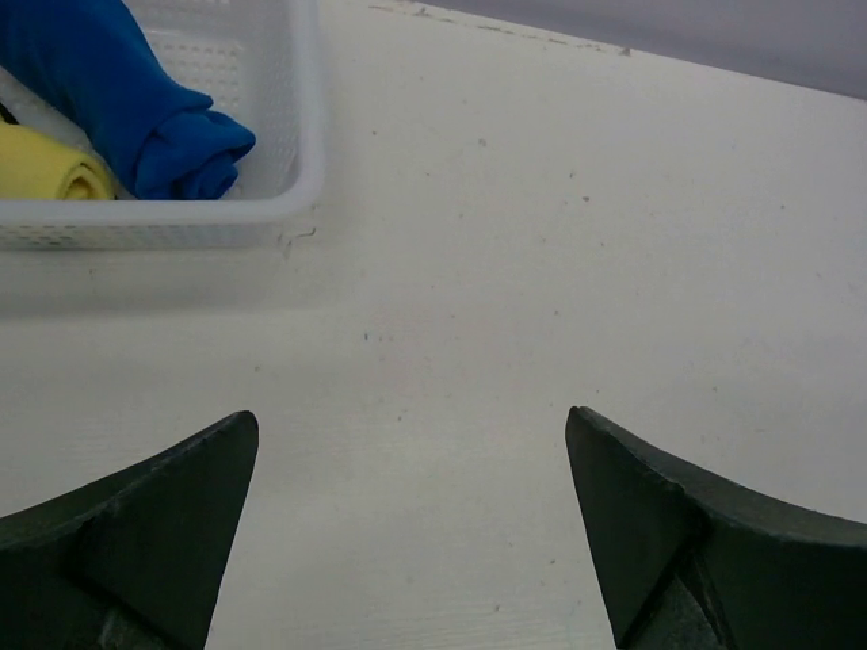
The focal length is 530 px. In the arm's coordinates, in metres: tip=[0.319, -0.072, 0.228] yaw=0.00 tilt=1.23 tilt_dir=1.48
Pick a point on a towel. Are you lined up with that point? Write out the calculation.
Towel: at (79, 53)
Spot straight below the gripper: (337, 485)
Offset right in the picture ≈ -0.174 m
Offset up in the picture ≈ 0.227 m
Picture right, in the arm's axes = (cos(yaw), sin(yaw)) = (cos(0.00), sin(0.00)) = (1.000, 0.000)
Picture up, in the arm's axes = (-sin(yaw), cos(yaw)) = (0.000, 1.000)
Move = offset right · picture right + offset up · picture up = -0.174 · (1.000, 0.000) + 0.227 · (0.000, 1.000) = (-0.174, 0.227) m
Target = tip + move = (0.319, -0.072) + (-0.174, 0.227) = (0.145, 0.155) m
Length of the move = √((-0.174)² + 0.227²) = 0.286 m
Lined up (within 0.02 m)? 0.286 ≥ 0.02, so no
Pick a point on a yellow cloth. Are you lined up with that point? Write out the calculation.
Yellow cloth: at (41, 168)
Spot straight below the gripper: (337, 485)
Offset right in the picture ≈ -0.180 m
Offset up in the picture ≈ 0.155 m
Picture right, in the arm's axes = (cos(yaw), sin(yaw)) = (cos(0.00), sin(0.00)) = (1.000, 0.000)
Picture up, in the arm's axes = (-sin(yaw), cos(yaw)) = (0.000, 1.000)
Move = offset right · picture right + offset up · picture up = -0.180 · (1.000, 0.000) + 0.155 · (0.000, 1.000) = (-0.180, 0.155) m
Target = tip + move = (0.319, -0.072) + (-0.180, 0.155) = (0.139, 0.083) m
Length of the move = √((-0.180)² + 0.155²) = 0.238 m
Lined up (within 0.02 m)? 0.238 ≥ 0.02, so no
